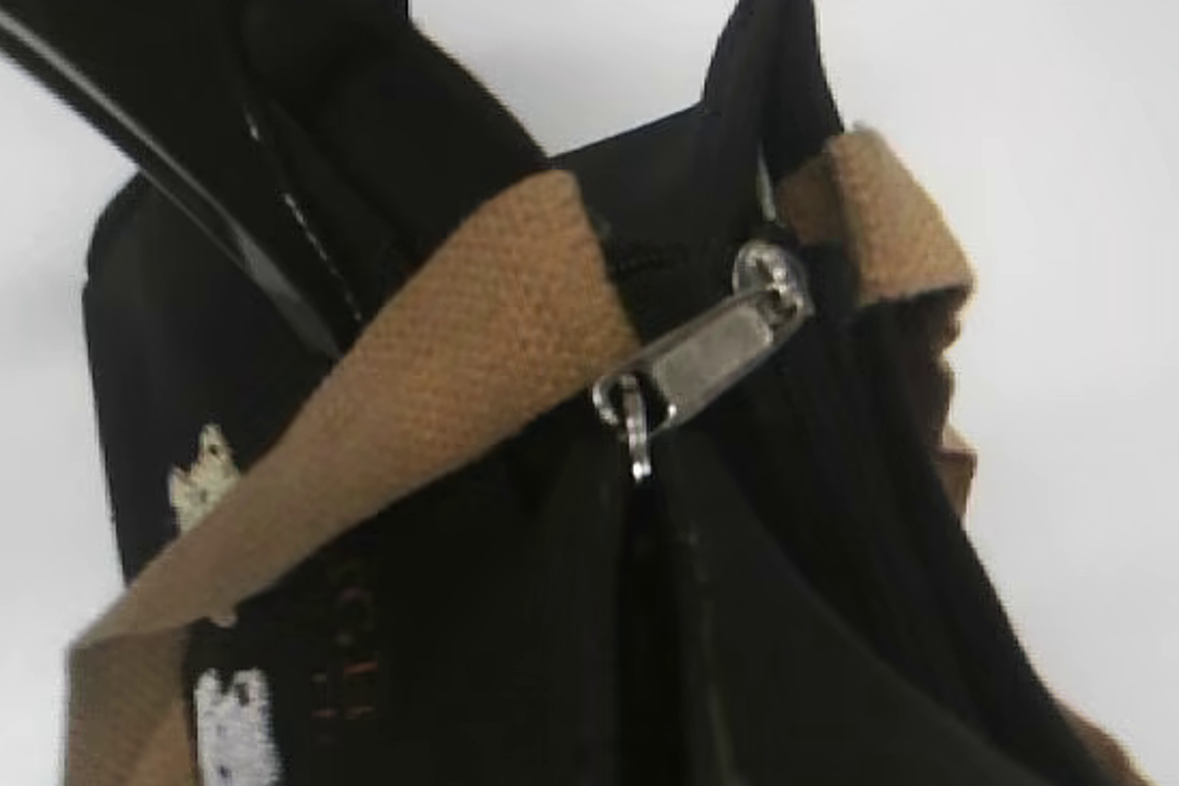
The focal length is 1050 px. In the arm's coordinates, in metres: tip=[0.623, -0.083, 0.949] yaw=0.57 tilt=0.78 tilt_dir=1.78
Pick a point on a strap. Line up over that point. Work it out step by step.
Strap: pixel (441, 344)
Going straight down, the gripper lands at: (419, 579)
Error right in the image ≈ -0.024 m (measured in the arm's xy plane; from this camera angle, the point appears right of the landing spot)
Error up in the image ≈ 0.020 m
Image right, in the arm's axes = (cos(yaw), sin(yaw)) = (cos(0.57), sin(0.57)) = (0.842, 0.540)
Image up, in the arm's axes = (-sin(yaw), cos(yaw)) = (-0.540, 0.842)
Move = error right × image right + error up × image up = -0.024 × (0.842, 0.540) + 0.020 × (-0.540, 0.842) = (-0.031, 0.004) m
Goal = tip + move = (0.623, -0.083) + (-0.031, 0.004) = (0.592, -0.079) m
Distance to move = √((-0.031)² + 0.004²) = 0.031 m
Already lined up (within 0.02 m)? 0.031 ≥ 0.02, so no
